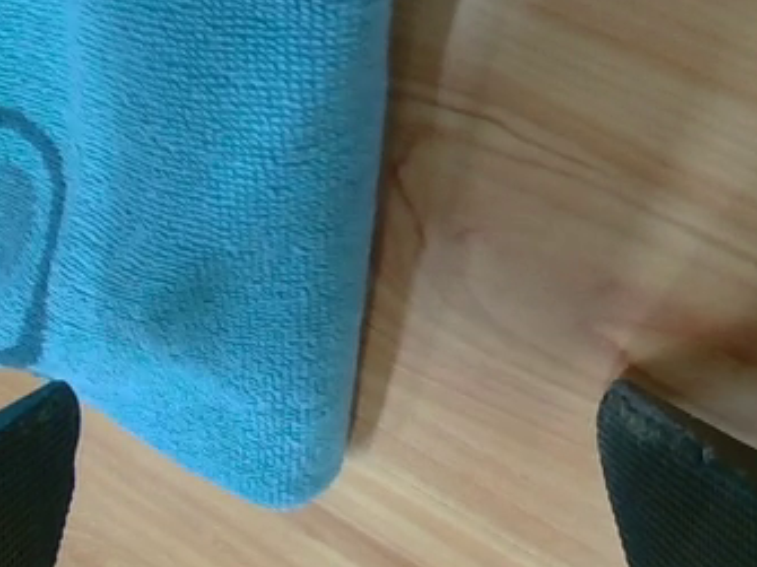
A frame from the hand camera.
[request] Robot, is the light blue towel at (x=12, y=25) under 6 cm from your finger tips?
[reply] no
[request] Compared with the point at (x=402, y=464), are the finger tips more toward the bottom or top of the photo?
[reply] top
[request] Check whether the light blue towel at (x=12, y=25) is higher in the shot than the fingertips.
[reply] yes
